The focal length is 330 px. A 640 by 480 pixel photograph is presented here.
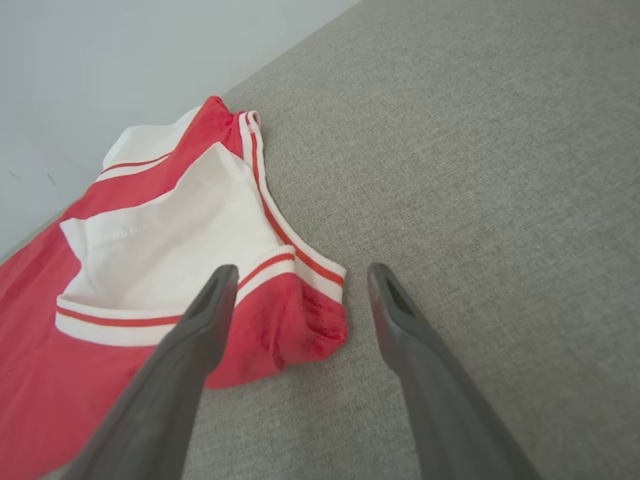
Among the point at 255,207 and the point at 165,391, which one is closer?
the point at 165,391

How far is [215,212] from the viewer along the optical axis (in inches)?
7.09

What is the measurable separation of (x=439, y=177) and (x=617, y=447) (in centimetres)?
10.8

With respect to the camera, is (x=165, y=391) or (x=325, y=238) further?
(x=325, y=238)

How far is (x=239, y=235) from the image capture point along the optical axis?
0.165 meters

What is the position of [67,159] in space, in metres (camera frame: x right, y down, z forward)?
(-0.359, -0.116, 0.466)

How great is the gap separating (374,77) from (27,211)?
569 mm

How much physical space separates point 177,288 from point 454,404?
0.451 feet

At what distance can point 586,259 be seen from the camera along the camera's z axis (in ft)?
0.347

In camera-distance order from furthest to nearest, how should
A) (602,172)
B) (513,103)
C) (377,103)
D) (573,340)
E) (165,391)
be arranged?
(377,103) > (513,103) > (602,172) > (573,340) > (165,391)

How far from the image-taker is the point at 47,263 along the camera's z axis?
258 mm

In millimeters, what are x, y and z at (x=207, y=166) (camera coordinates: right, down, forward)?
(-63, -41, 186)

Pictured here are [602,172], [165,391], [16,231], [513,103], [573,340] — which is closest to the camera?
[165,391]

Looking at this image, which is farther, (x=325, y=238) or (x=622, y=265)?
(x=325, y=238)

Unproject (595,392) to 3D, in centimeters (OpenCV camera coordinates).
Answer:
(7.6, 4.2, 8.7)

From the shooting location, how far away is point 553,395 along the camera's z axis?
91 mm

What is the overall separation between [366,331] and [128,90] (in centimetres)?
46.7

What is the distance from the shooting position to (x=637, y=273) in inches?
3.86

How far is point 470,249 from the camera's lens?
0.404ft

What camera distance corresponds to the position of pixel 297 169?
19.1 cm

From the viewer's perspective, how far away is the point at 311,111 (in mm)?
219

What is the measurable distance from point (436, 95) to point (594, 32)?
0.073 metres

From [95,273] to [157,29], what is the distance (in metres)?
0.366
